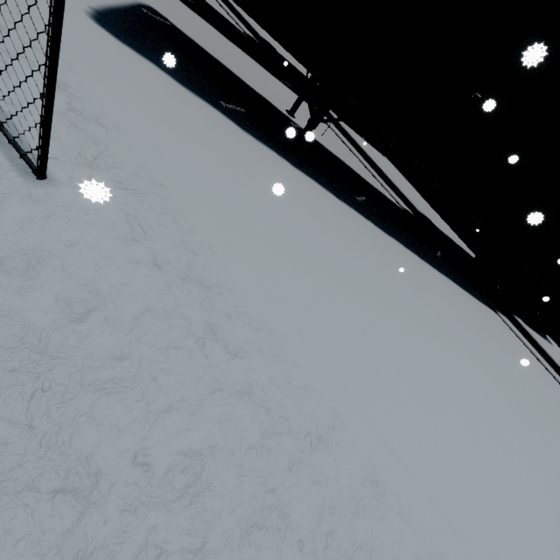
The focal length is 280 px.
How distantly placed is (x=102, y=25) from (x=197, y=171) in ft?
9.59

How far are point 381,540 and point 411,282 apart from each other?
4.61 metres

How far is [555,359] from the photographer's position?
8719 mm

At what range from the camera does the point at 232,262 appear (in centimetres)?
280

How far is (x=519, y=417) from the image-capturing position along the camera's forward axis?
5.03 m

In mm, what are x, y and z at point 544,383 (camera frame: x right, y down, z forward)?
(7064, 2767, 7473)

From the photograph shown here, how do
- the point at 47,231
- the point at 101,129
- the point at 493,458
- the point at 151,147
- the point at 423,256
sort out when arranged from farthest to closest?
the point at 423,256, the point at 493,458, the point at 151,147, the point at 101,129, the point at 47,231

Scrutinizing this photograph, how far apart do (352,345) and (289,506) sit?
1.84m

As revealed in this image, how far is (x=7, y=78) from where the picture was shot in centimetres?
226

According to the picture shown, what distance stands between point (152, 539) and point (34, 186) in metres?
2.17

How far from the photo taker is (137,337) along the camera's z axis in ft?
5.64

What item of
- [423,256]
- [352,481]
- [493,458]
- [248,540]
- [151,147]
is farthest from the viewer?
[423,256]

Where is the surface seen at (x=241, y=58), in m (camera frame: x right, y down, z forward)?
(-1.07, -6.26, 7.90)

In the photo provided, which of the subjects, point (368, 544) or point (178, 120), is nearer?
point (368, 544)

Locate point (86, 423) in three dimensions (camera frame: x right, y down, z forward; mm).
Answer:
(-936, 691, 1353)

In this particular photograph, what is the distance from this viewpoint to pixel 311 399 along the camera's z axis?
92.7 inches

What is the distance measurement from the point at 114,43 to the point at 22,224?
381cm

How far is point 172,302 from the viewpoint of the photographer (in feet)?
6.60

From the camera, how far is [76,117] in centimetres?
248

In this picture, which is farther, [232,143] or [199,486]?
[232,143]

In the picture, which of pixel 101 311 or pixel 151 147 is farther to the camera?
pixel 151 147

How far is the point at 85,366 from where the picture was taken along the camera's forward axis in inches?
58.4

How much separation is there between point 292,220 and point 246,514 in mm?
3387
